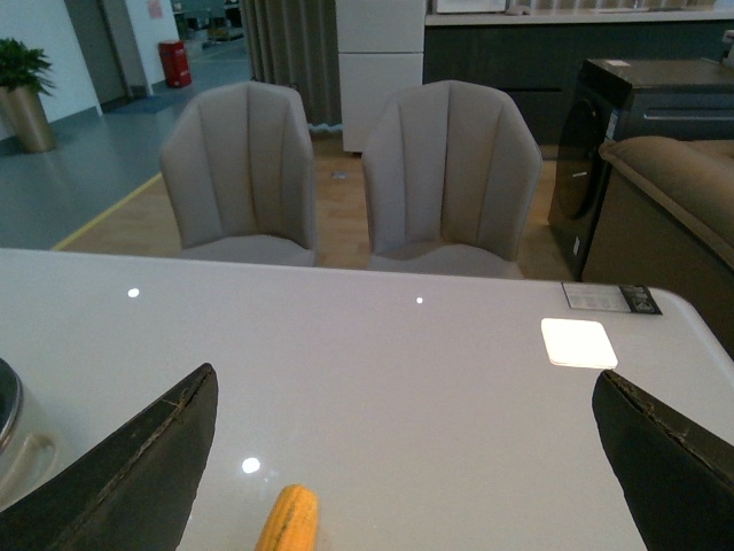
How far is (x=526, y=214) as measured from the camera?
1.180 m

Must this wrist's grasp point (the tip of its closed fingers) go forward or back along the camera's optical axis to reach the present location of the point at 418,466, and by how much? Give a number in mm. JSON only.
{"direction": "forward", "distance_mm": 384}

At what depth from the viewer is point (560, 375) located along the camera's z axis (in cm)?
60.0

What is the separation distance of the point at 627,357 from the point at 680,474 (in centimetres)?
63.8

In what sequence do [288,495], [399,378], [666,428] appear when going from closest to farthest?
1. [666,428]
2. [288,495]
3. [399,378]

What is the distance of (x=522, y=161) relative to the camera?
111.4 cm

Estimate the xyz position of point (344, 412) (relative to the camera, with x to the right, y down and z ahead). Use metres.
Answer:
(-0.027, 0.158, 0.549)

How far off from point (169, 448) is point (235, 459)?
1.491ft

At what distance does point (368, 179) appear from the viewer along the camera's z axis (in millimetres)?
1188

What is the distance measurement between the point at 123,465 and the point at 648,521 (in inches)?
3.63

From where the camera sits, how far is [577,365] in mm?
616

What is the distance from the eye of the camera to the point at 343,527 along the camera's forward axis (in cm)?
42.1

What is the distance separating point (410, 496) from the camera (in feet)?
1.487

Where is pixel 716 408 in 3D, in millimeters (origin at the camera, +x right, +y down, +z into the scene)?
(428, 156, 555)

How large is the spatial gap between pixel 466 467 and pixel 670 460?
1.450 ft

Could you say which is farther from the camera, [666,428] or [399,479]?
[399,479]

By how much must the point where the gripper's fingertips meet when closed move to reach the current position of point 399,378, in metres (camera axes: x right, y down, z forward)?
(0.035, 0.105, 0.499)

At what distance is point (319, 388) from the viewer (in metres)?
0.583

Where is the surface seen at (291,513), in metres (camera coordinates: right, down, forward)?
(-0.063, 0.194, 0.379)

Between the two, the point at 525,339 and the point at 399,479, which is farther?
the point at 525,339

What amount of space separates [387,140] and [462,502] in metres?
0.917

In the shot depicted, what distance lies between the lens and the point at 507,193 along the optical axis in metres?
1.163

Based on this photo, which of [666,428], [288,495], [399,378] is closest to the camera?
[666,428]

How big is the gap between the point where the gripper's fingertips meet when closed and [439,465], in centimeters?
42.9

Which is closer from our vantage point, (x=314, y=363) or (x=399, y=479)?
(x=399, y=479)

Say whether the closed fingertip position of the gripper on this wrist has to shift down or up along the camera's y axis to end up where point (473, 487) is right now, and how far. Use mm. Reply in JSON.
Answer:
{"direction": "down", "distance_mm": 188}

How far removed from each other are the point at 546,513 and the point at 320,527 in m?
0.217
